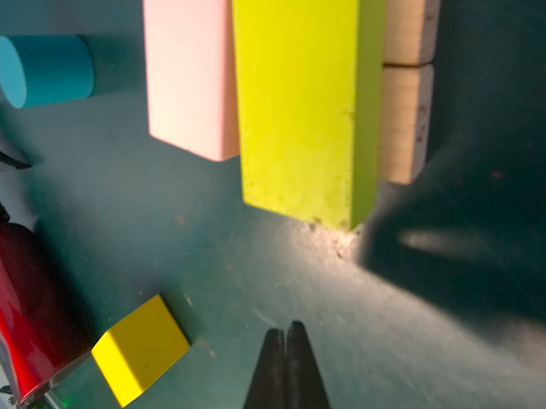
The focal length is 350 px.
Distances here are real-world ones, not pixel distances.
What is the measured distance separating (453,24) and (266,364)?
8.3 cm

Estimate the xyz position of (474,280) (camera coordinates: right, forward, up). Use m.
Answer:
(0.052, 0.093, -0.018)

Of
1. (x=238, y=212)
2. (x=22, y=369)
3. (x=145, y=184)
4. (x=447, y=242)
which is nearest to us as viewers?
(x=447, y=242)

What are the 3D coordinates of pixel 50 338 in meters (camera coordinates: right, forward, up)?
(-0.145, 0.246, -0.079)

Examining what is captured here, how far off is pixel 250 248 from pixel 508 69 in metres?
0.10

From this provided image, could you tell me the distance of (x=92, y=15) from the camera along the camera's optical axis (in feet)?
0.50

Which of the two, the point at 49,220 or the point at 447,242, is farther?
the point at 49,220

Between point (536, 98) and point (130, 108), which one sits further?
point (130, 108)

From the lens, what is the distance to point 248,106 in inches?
3.05

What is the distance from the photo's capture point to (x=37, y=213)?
0.880 feet

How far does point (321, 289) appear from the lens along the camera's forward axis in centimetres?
12.5

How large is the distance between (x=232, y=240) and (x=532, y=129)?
105mm

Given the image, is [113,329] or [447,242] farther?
[113,329]

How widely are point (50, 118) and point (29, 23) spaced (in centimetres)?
5.2

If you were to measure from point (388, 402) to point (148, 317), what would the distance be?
0.12m

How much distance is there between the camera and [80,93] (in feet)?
0.54

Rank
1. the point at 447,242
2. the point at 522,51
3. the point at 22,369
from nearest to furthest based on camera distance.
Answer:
the point at 522,51 → the point at 447,242 → the point at 22,369

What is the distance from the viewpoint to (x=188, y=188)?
0.15m

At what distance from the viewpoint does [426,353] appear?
0.11 metres

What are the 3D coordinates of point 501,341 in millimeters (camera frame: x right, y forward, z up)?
(58, 95, -32)

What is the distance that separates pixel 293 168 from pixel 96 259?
195 mm

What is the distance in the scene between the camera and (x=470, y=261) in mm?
92

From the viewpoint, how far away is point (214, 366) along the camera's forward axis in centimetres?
18.3
